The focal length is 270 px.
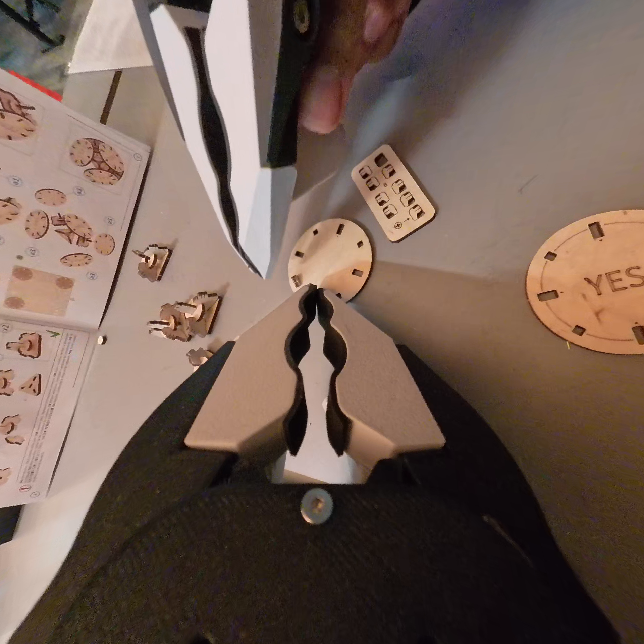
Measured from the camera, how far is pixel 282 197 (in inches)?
4.21

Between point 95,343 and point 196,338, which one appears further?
point 95,343

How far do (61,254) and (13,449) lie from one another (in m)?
0.184

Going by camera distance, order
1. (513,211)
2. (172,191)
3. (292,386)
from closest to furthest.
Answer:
(292,386) → (513,211) → (172,191)

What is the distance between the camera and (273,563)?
43 mm

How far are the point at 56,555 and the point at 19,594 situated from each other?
0.268 ft

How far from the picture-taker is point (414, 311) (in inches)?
5.20

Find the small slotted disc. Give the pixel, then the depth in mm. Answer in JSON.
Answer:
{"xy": [331, 256], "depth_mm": 156}

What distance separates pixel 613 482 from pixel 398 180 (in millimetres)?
151

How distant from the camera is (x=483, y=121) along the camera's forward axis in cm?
12.8

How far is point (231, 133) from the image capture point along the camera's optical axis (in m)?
0.094

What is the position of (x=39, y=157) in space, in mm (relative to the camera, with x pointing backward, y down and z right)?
(-215, -131, -225)

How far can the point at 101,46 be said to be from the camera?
1.161 feet

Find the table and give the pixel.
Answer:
(488,418)

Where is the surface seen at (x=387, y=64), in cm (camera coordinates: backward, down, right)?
(-15.6, -14.9, 3.8)

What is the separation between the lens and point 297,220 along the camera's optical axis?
17.2 centimetres

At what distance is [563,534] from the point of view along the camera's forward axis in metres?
0.097

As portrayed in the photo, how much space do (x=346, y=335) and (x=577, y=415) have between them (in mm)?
90

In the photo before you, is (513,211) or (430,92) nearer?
(513,211)
